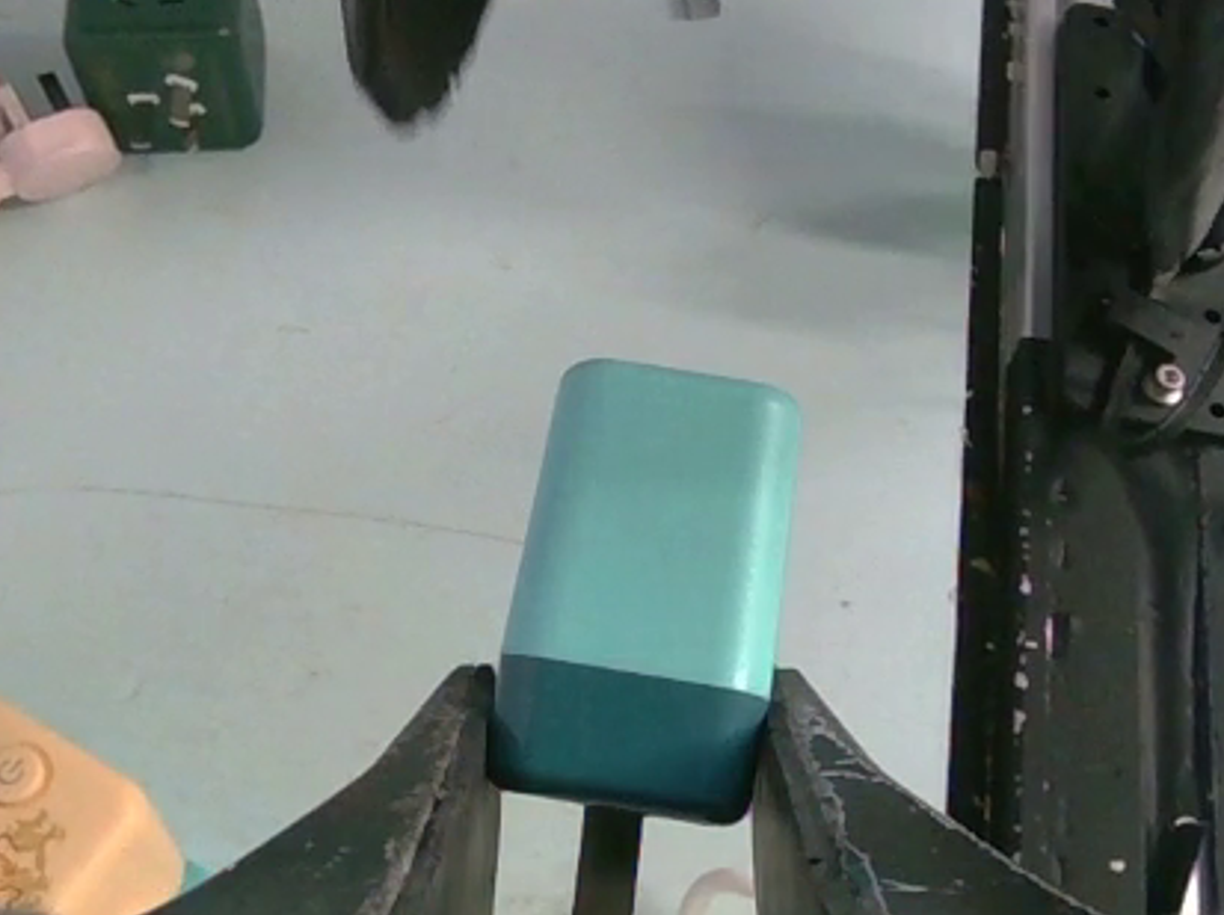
Q: If a second camera were placed far out along the first camera's view direction, facing back at it, which object would it see as closer, the teal plug block at (647,596) or the dark green cube socket?
A: the dark green cube socket
Q: If you cut the photo vertically between the teal plug block at (647,596) and the dark green cube socket, would the dark green cube socket be on the right-hand piece?
A: no
Q: Is the teal plug block at (647,596) the wrong answer to 'which is more to the right in this image, the teal plug block at (647,596) or the dark green cube socket?'
A: no
Q: After applying np.flipud to the image, which would appear lower, the dark green cube socket or the teal plug block at (647,596)?
A: the dark green cube socket
